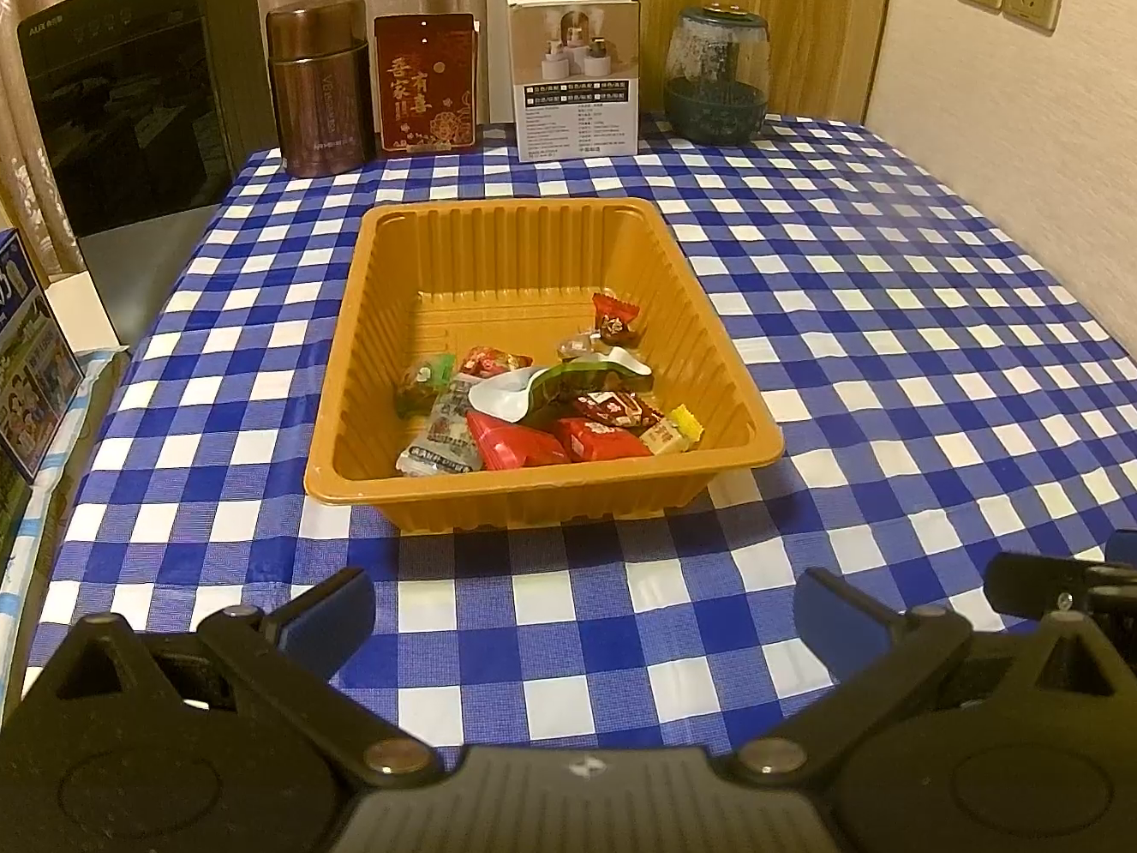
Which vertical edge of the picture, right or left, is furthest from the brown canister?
right

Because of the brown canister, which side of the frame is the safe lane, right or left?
right

